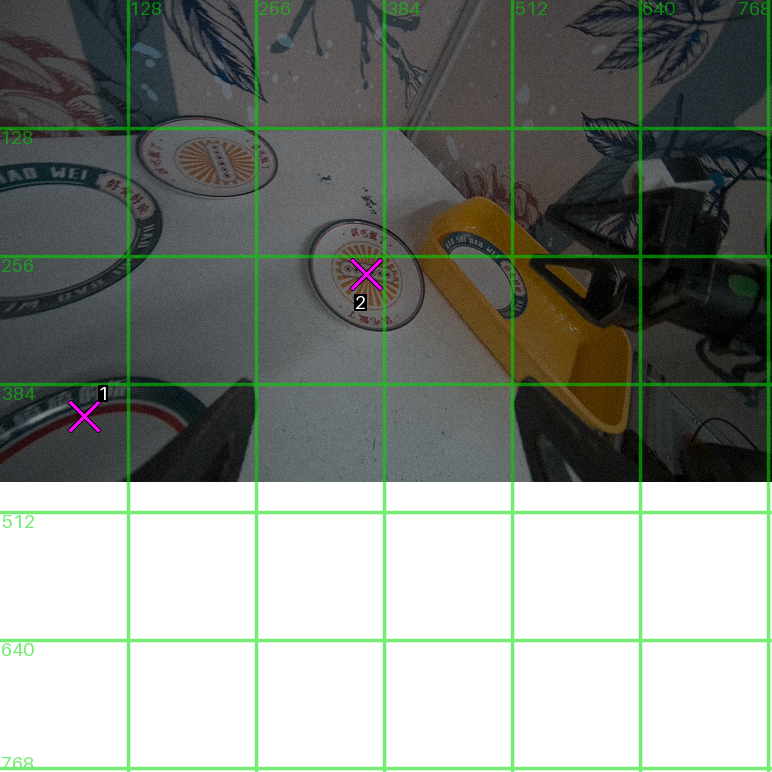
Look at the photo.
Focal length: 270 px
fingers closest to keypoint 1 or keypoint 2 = Keypoint 1.
